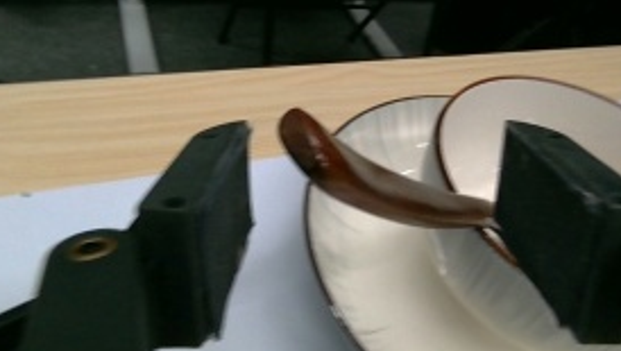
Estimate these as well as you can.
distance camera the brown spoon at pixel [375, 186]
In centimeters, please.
8.4 cm

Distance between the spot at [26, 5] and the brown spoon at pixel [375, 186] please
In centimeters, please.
160.5 cm

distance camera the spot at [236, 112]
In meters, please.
0.299 m

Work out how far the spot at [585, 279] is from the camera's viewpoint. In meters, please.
0.072 m

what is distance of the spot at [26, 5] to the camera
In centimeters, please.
139.5 cm

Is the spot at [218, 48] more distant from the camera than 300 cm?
no

